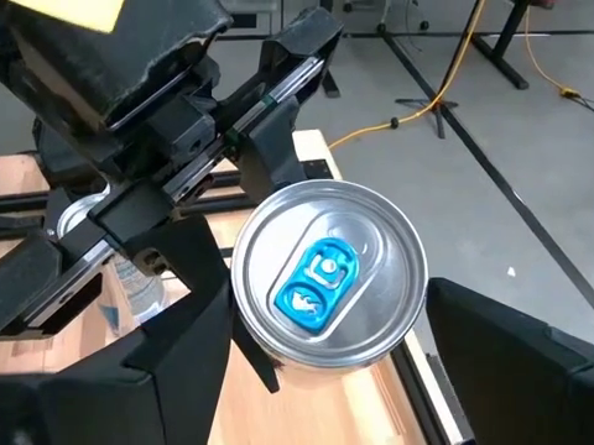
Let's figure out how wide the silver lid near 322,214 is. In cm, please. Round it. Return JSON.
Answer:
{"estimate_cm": 5}
